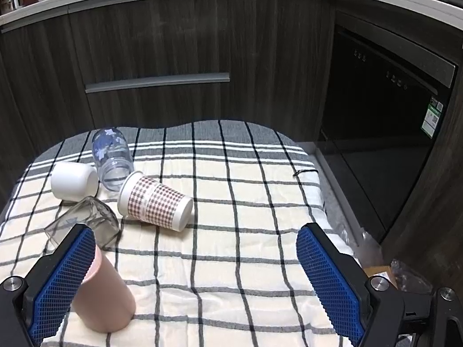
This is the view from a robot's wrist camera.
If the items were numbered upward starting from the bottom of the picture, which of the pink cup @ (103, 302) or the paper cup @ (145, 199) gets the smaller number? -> the pink cup
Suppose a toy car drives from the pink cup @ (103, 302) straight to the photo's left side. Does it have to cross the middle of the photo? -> no
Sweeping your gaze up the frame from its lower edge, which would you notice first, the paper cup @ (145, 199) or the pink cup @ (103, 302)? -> the pink cup
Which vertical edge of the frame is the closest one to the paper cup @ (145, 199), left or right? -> left
